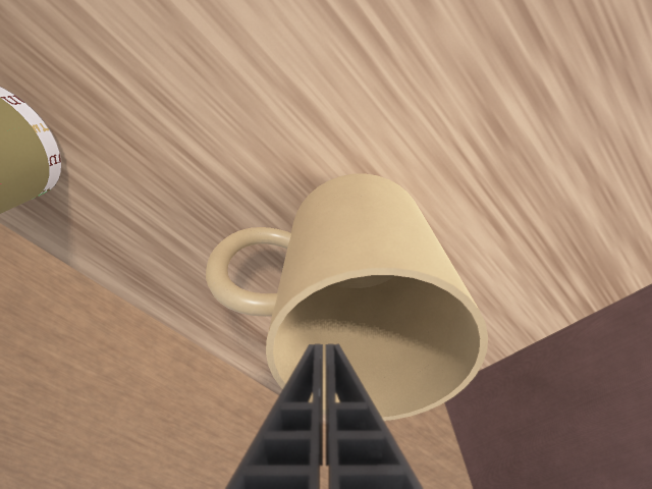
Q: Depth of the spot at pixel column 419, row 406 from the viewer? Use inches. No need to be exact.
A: Depth: 6 in.
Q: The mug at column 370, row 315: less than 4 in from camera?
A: no
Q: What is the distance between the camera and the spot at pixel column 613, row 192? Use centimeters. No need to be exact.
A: Roughly 20 cm from the viewpoint.
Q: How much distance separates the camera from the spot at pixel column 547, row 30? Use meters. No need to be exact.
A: That's 0.16 m.
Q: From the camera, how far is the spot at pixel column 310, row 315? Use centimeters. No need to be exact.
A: Its depth is about 19 cm.
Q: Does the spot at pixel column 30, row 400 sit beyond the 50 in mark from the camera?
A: yes
